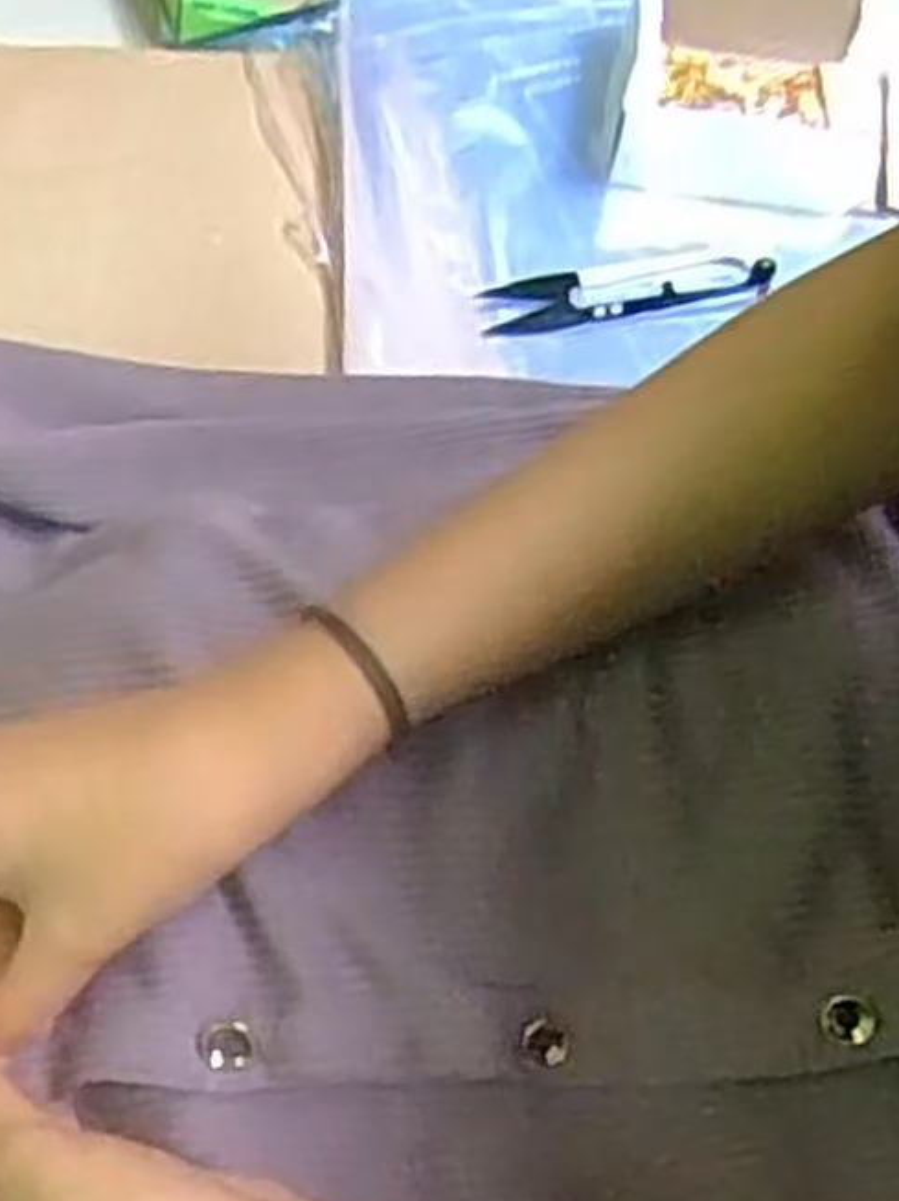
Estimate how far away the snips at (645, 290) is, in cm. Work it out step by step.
Edges: (480, 315), (777, 266)
Physical size ≈ 12.6 cm
Size in pixels = √((777 - 480)² + (315 - 266)²) = 301 px
Focal length ≈ 1430 px
Depth = focal length × physical size / size in pixels = 1430 × 12.6 / 301 = 59.9 cm
